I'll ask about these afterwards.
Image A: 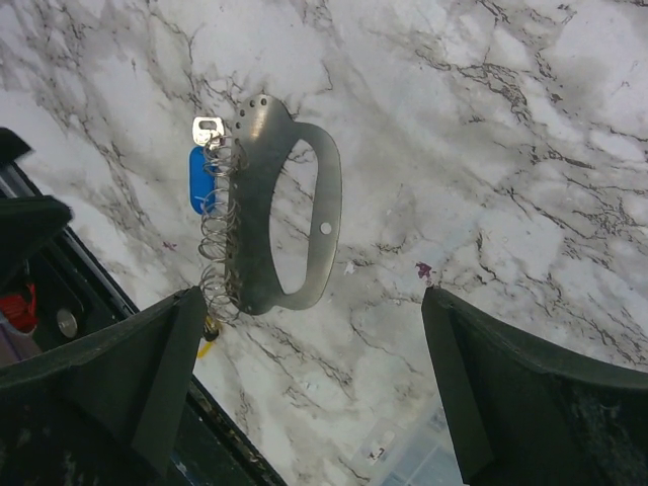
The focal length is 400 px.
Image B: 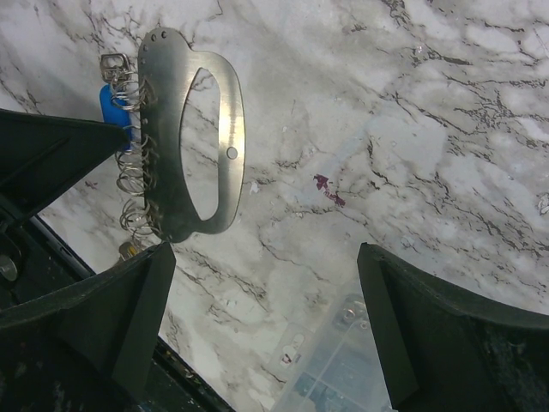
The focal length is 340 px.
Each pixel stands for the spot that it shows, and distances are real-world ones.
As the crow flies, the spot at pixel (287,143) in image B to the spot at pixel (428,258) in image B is 11 centimetres.
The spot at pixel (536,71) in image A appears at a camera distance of 19 centimetres.
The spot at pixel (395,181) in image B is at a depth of 19 centimetres.
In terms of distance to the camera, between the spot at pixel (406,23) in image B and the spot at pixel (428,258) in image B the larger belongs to the spot at pixel (428,258) in image B.
